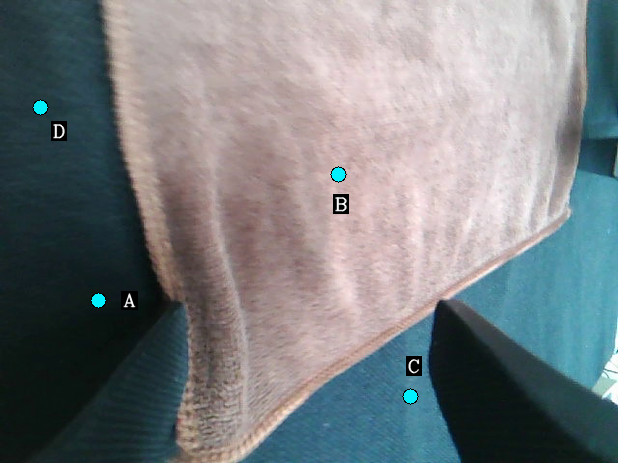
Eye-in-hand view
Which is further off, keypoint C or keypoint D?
Keypoint C

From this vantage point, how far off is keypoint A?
Around 107 millimeters

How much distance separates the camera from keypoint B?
Around 161 millimeters

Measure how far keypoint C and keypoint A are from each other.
Around 159 millimeters

